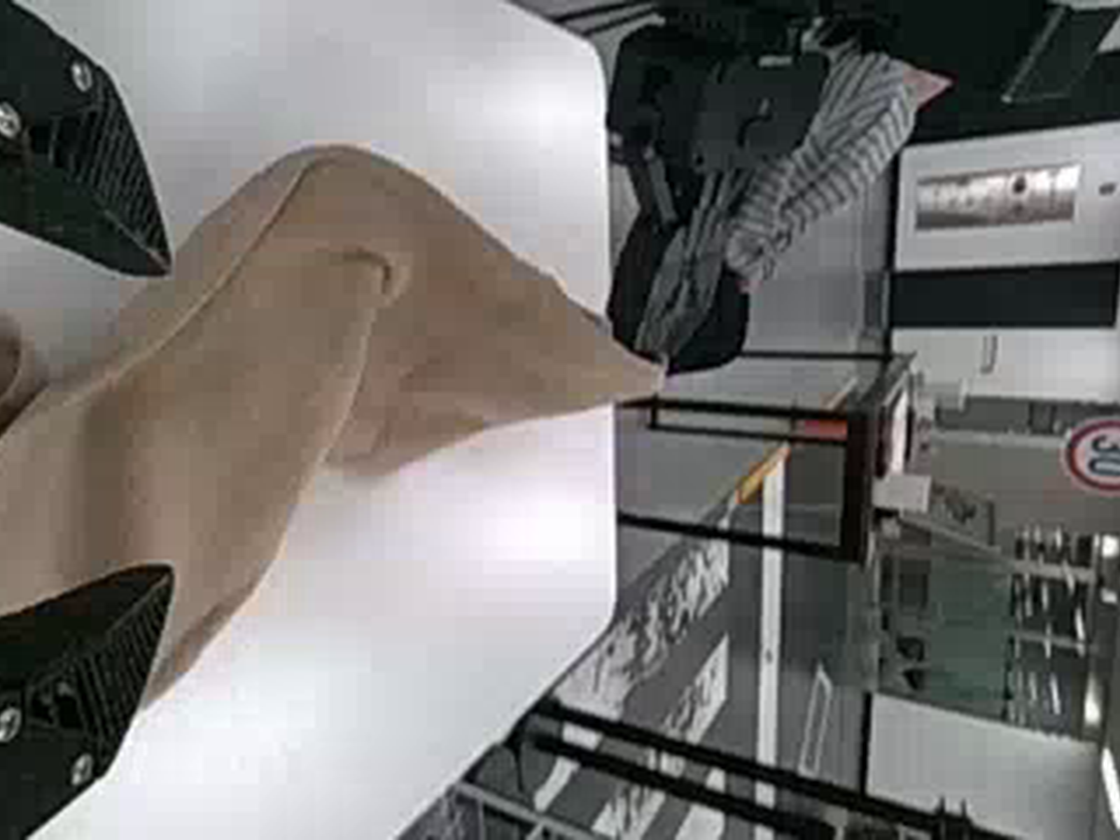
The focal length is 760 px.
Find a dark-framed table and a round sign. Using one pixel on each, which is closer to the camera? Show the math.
Dark-framed table: at (859, 481), depth ≈ 162.5 cm
Round sign: at (1114, 460), depth ≈ 441.1 cm
Compare the depths: 162.5 < 441.1
Closer to the camera: dark-framed table
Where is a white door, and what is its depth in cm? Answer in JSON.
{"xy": [988, 386], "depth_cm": 803.1}
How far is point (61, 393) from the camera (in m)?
0.295
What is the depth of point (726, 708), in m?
4.477
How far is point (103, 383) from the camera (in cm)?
30.4
